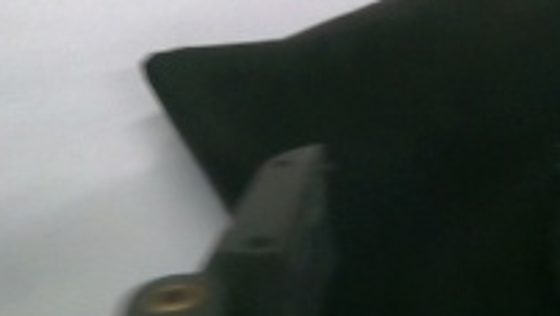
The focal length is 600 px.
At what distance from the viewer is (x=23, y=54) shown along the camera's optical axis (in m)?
0.164

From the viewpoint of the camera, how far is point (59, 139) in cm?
15.2

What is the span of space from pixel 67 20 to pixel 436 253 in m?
0.115

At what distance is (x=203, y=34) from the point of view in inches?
6.68

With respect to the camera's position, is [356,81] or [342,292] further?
[356,81]

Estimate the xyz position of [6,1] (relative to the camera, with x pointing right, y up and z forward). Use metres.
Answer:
(-0.071, 0.041, 0.172)

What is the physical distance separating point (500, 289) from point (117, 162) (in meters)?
0.092

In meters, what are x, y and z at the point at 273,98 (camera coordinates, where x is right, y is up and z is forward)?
(-0.001, 0.014, 0.147)

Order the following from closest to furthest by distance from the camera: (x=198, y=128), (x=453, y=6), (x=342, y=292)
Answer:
(x=342, y=292)
(x=198, y=128)
(x=453, y=6)

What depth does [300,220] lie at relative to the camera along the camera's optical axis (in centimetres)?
7.9

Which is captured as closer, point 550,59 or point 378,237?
point 378,237

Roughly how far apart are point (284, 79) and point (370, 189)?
0.128 ft

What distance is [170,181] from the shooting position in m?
0.146

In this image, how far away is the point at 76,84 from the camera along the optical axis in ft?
0.524

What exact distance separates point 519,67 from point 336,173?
6.7 centimetres

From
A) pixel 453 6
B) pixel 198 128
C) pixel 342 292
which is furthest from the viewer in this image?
pixel 453 6

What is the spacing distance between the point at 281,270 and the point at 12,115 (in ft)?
0.354

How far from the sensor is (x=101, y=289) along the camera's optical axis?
5.28 inches

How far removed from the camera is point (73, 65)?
0.534ft

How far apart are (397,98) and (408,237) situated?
4.3 centimetres

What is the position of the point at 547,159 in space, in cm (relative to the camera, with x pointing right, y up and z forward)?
(6.7, 0.0, 14.2)

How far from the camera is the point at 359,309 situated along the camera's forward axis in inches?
4.40

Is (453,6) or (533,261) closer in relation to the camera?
(533,261)
